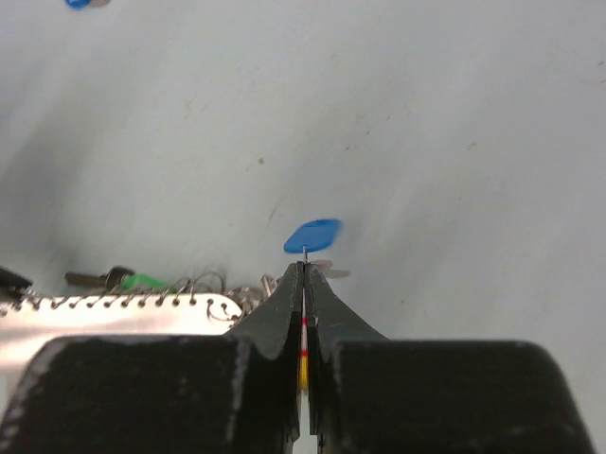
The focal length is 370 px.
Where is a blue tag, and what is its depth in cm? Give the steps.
Location: (316, 235)
Opposite edges: (287, 240), (339, 231)
Size in the image = sqrt((339 - 287)**2 + (240 - 231)**2) = 53 px
True size ~ 3.3 cm
Depth = focal length * true size / size in the image = 370 * 3.3 / 53 = 23.0 cm
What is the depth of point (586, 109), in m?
0.22
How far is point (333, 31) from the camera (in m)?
0.25
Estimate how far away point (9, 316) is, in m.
0.23
